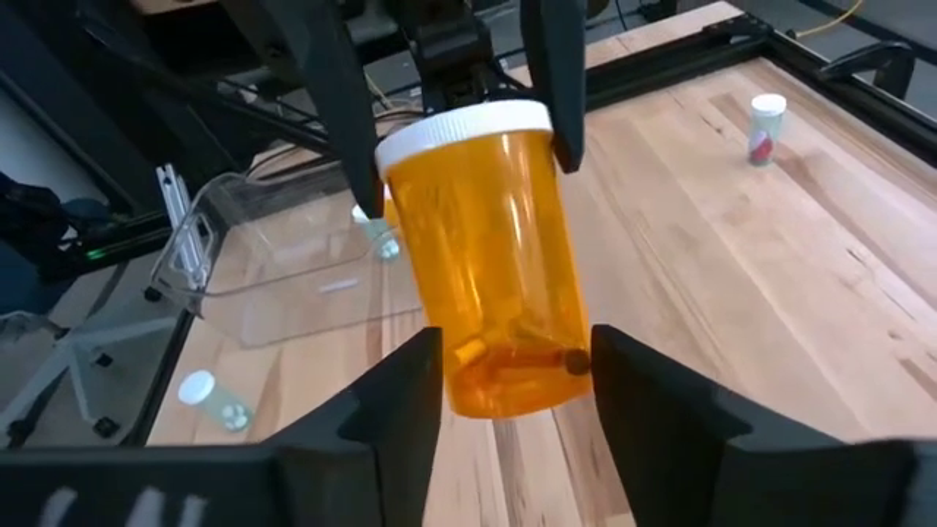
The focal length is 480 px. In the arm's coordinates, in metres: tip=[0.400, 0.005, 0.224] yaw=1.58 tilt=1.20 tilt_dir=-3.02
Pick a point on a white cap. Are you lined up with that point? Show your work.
White cap: at (473, 122)
Where the gripper would land, going straight down: (524, 343)
Error right in the picture ≈ 0.000 m
Error up in the picture ≈ 0.025 m
Picture right, in the arm's axes = (cos(yaw), sin(yaw)) = (cos(1.58), sin(1.58)) = (-0.009, 1.000)
Picture up, in the arm's axes = (-sin(yaw), cos(yaw)) = (-1.000, -0.009)
Move = error right * picture right + error up * picture up = 0.000 * (-0.009, 1.000) + 0.025 * (-1.000, -0.009) = (-0.025, 0.000) m
Target = tip + move = (0.400, 0.005) + (-0.025, 0.000) = (0.375, 0.005) m
Distance to move = sqrt((-0.025)^2 + 0.000^2) = 0.025 m
Lined up (within 0.02 m)? 0.025 >= 0.02, so no
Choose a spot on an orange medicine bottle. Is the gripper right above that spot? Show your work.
Orange medicine bottle: at (466, 167)
Where the gripper would land, going straight down: (524, 343)
Error right in the picture ≈ -0.004 m
Error up in the picture ≈ 0.020 m
Picture right, in the arm's axes = (cos(yaw), sin(yaw)) = (cos(1.58), sin(1.58)) = (-0.009, 1.000)
Picture up, in the arm's axes = (-sin(yaw), cos(yaw)) = (-1.000, -0.009)
Move = error right * picture right + error up * picture up = -0.004 * (-0.009, 1.000) + 0.020 * (-1.000, -0.009) = (-0.020, -0.004) m
Target = tip + move = (0.400, 0.005) + (-0.020, -0.004) = (0.380, 0.001) m
Distance to move = sqrt((-0.020)^2 + (-0.004)^2) = 0.02040 m
Lined up (within 0.02 m)? 0.02040 >= 0.02, so no
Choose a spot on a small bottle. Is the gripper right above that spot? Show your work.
Small bottle: at (769, 104)
Where the gripper would land, going straight down: (524, 343)
Error right in the picture ≈ 0.214 m
Error up in the picture ≈ 0.341 m
Picture right, in the arm's axes = (cos(yaw), sin(yaw)) = (cos(1.58), sin(1.58)) = (-0.009, 1.000)
Picture up, in the arm's axes = (-sin(yaw), cos(yaw)) = (-1.000, -0.009)
Move = error right * picture right + error up * picture up = 0.214 * (-0.009, 1.000) + 0.341 * (-1.000, -0.009) = (-0.343, 0.211) m
Target = tip + move = (0.400, 0.005) + (-0.343, 0.211) = (0.057, 0.216) m
Distance to move = sqrt((-0.343)^2 + 0.211^2) = 0.403 m
Lined up (within 0.02 m)? 0.403 >= 0.02, so no
